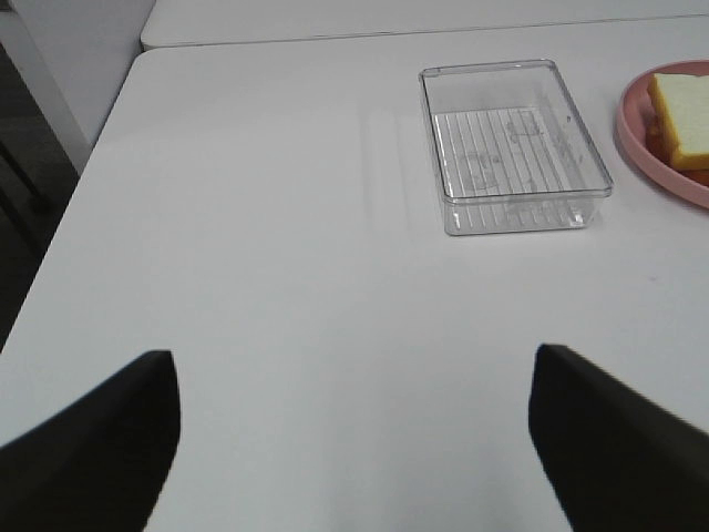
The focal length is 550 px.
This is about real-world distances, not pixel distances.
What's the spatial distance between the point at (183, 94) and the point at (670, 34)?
57.8 centimeters.

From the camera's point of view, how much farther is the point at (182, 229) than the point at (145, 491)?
38.7 centimeters.

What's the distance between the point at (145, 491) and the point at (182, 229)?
40.7 centimeters.

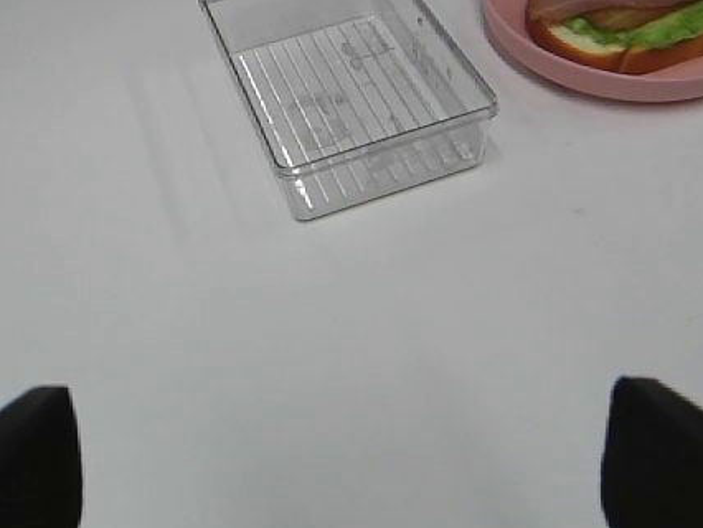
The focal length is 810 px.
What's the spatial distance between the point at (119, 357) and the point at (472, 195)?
21.9 centimeters.

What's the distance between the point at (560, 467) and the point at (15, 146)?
38.9 centimeters.

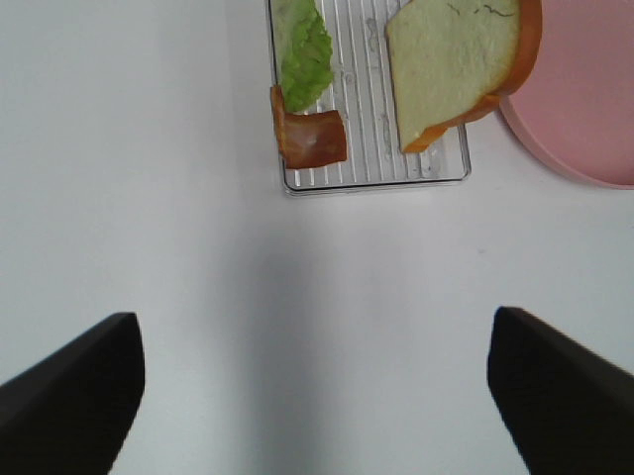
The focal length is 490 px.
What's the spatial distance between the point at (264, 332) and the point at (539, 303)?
21.8 centimeters.

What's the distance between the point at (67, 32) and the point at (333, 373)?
31.4 centimeters.

